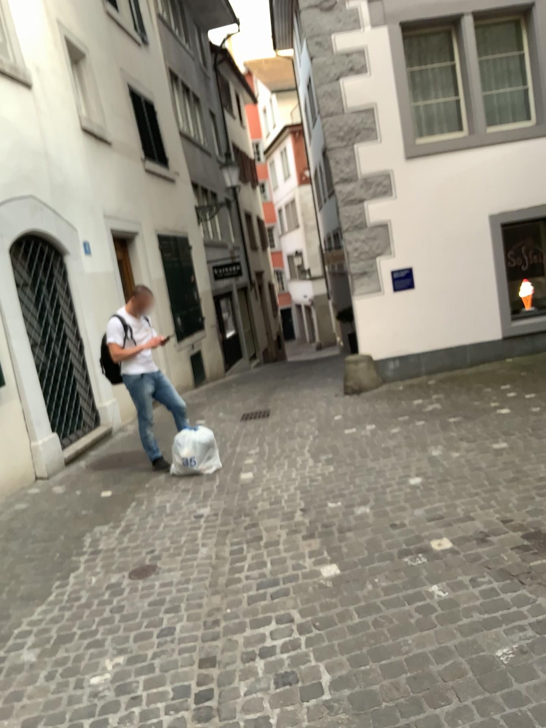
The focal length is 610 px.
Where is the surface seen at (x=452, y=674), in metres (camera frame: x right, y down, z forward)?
(0.63, 1.11, 2.18)

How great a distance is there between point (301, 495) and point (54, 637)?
1.86 m

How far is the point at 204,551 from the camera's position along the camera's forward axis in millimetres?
3648

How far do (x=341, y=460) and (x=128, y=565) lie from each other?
1.91 metres

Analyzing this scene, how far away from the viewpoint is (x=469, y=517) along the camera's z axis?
132 inches

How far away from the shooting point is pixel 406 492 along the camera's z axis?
391cm

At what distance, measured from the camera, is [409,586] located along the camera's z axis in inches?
110

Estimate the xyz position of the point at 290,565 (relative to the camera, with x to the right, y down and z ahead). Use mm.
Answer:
(85, 1079, 3250)

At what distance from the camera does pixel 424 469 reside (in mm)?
4262

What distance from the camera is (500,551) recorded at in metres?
2.91

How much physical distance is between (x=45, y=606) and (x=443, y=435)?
316 centimetres

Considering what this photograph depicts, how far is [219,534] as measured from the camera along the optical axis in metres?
3.88

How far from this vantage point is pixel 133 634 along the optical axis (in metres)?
2.88

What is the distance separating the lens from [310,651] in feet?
8.20

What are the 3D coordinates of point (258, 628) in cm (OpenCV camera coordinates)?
(-7, 119, 274)
